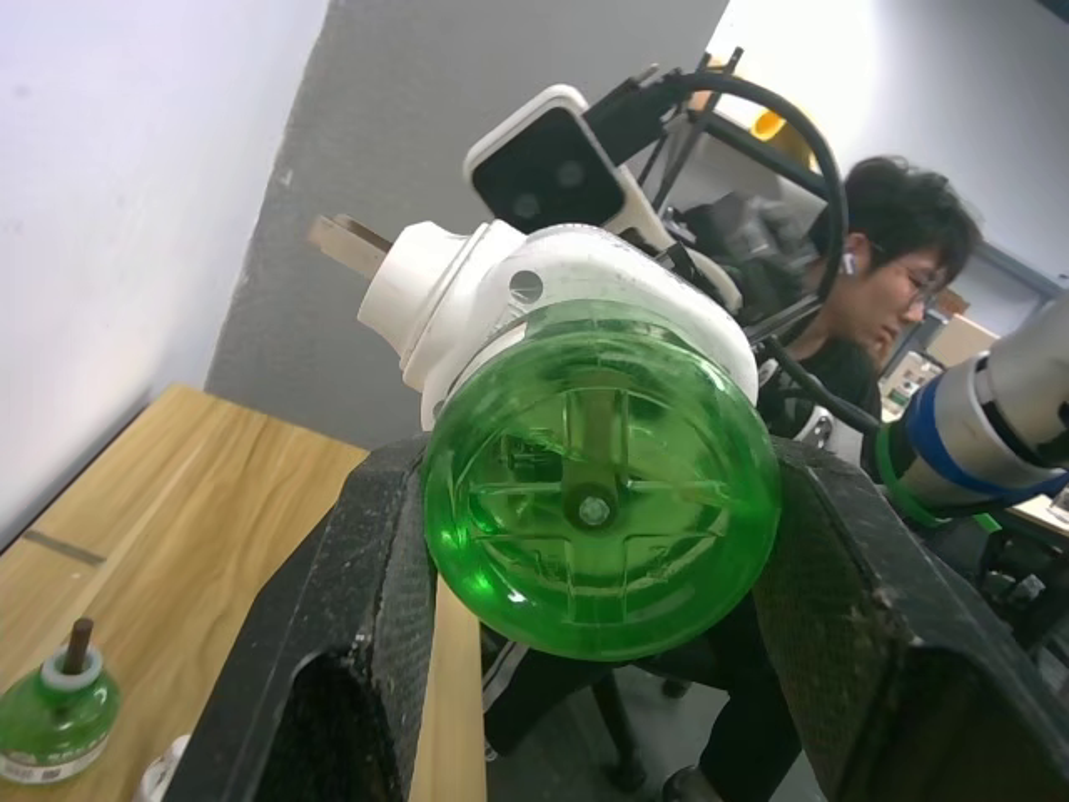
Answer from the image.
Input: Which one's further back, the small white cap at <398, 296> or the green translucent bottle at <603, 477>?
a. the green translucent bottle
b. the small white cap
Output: b
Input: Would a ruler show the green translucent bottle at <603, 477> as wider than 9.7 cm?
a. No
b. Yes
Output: a
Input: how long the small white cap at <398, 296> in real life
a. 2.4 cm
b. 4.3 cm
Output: a
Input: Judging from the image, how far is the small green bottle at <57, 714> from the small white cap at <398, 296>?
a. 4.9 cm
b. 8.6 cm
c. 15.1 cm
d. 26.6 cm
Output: d
